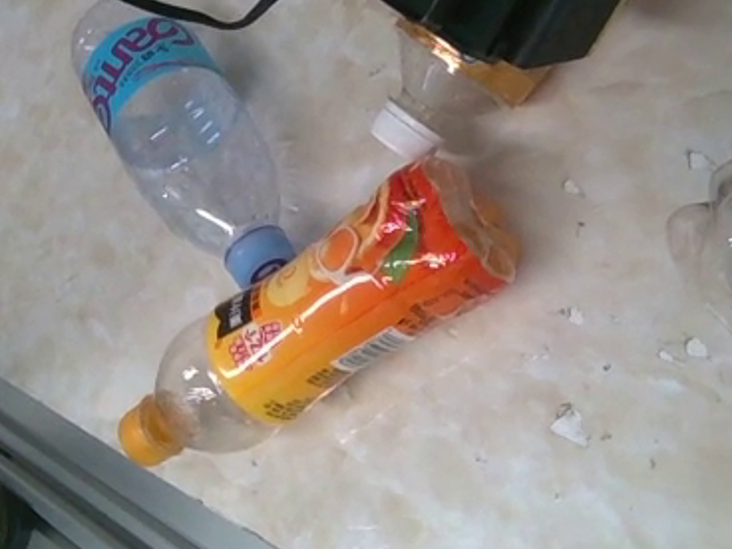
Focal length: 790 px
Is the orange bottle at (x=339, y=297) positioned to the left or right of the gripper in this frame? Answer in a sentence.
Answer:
For alignment with the orange bottle at (x=339, y=297), the direction of travel is left.
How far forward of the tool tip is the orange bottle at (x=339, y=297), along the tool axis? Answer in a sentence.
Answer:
Projected onto the approach axis, the distance from the fingertips to the orange bottle at (x=339, y=297) comes to 19.2cm.
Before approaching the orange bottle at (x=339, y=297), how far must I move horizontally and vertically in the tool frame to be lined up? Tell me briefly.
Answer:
The gripper should go 1.5cm to the left and 9.8cm down.
